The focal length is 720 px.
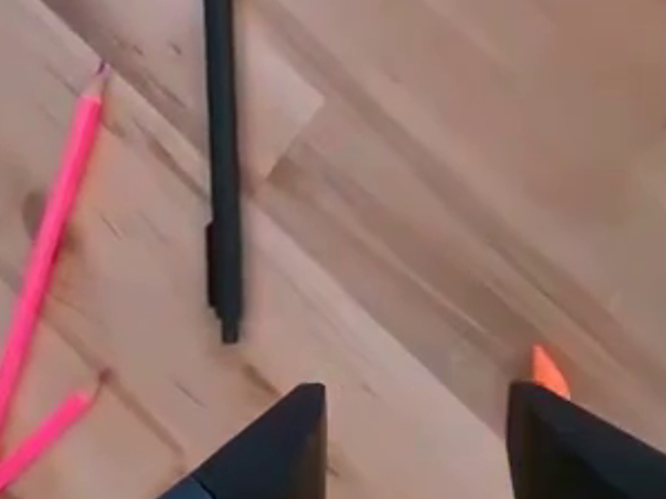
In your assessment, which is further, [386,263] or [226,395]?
[226,395]

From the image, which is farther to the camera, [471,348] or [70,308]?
[70,308]

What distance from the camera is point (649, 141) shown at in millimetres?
215

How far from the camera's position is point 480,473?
0.766 feet

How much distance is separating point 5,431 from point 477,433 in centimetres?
19.3

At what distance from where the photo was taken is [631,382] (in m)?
0.218

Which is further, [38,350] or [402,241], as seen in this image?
[38,350]

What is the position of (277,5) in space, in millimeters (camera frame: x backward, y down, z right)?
(-253, -83, -19)

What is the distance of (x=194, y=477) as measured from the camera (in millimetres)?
74

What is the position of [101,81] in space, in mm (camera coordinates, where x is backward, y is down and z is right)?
(-276, -62, -86)

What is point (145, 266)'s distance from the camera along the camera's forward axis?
0.272 meters

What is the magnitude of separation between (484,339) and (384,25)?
0.355ft

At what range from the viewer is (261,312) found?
258mm

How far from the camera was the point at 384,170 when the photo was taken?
0.242 m

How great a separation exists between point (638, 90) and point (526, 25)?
39 millimetres

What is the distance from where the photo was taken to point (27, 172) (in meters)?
0.289

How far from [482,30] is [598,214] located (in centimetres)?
6.9
